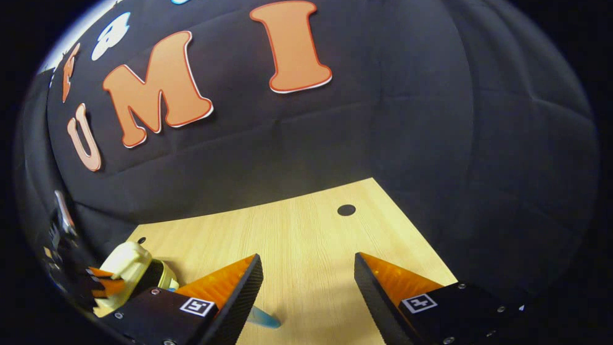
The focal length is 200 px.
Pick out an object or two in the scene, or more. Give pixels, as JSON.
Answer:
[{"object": "suitcase", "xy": [129, 263]}]

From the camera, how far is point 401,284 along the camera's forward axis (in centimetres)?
9.1

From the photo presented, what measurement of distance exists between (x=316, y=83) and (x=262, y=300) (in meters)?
0.577

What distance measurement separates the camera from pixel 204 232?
56.5cm

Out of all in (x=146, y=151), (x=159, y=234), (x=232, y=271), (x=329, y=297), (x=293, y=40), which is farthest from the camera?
(x=159, y=234)

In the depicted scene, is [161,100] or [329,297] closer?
[329,297]

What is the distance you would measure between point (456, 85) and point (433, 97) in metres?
0.096

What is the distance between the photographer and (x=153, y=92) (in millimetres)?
367

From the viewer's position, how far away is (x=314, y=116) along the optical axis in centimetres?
50.7

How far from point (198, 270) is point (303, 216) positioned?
35.1 cm

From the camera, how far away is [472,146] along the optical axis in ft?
1.544

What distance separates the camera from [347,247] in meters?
0.421

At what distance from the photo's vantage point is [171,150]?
482 mm

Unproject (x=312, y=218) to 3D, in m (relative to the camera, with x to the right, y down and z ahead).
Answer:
(0.019, 0.147, 0.543)

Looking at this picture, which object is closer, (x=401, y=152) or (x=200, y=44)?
(x=200, y=44)

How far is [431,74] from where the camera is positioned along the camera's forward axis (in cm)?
43.1

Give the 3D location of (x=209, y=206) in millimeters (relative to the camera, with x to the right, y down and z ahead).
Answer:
(-340, 136, 628)

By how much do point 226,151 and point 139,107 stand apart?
313 mm
